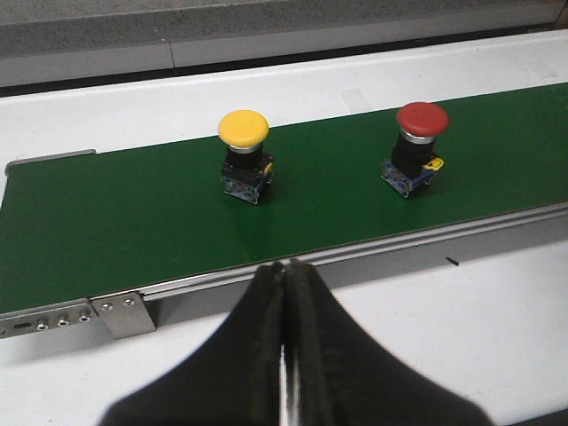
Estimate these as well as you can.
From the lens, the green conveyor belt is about 357 mm away.
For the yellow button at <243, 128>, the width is 37 mm.
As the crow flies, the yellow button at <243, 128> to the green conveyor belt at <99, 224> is 145 mm.
